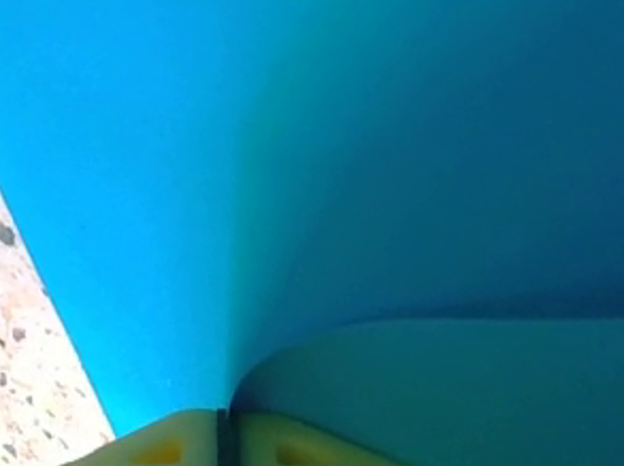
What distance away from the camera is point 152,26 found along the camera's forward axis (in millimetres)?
78

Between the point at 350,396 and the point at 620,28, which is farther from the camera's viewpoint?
the point at 350,396

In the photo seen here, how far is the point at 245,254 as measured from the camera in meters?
0.085

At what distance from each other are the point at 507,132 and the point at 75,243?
0.055 meters

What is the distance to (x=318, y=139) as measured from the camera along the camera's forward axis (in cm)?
7.5

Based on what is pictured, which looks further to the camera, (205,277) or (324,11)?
(205,277)

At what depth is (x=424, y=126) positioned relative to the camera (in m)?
0.069

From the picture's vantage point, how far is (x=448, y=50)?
0.065 metres

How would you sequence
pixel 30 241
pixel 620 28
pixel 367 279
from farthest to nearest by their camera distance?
pixel 30 241 → pixel 367 279 → pixel 620 28

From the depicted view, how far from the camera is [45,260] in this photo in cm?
10.4

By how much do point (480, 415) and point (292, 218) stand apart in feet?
0.079

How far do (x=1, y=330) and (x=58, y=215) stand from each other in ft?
0.092

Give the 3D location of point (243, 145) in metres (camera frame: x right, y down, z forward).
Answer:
(-0.007, -0.008, 0.079)

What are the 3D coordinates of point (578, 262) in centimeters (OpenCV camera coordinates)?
(2.1, 0.2, 6.8)

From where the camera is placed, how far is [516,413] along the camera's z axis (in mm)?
75

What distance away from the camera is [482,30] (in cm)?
6.3

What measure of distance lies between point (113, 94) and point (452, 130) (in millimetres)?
36

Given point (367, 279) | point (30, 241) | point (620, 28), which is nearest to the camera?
point (620, 28)

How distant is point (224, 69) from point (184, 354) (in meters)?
0.036

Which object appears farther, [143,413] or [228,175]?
[143,413]

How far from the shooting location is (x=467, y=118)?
0.067 m

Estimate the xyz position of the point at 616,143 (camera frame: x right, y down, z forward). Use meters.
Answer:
(0.022, -0.007, 0.063)

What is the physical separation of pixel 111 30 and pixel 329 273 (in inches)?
1.27
